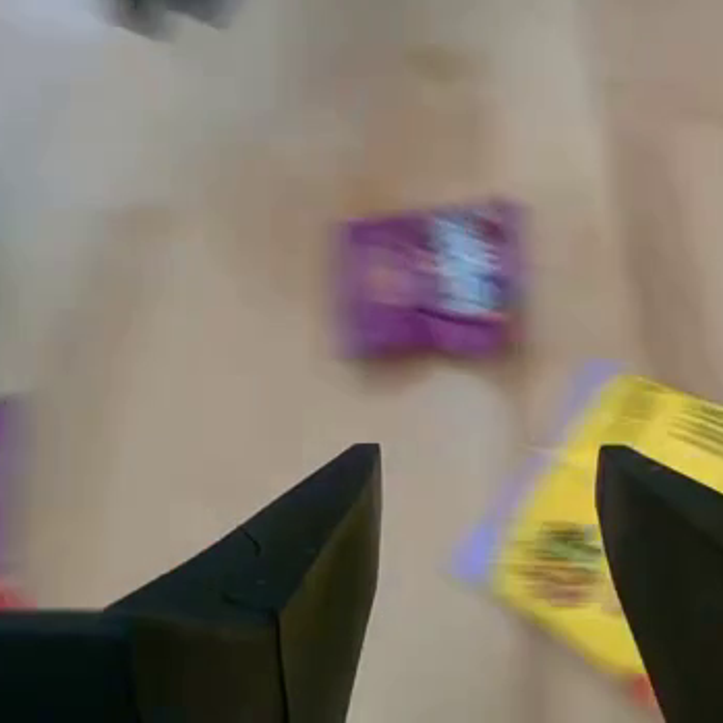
> In the approach direction, what's the distance between the fingertips and the purple packet at 431,259? Use metres.
0.16 m
> The purple packet at 431,259 sits on which side of the fingers, left or right?
Left
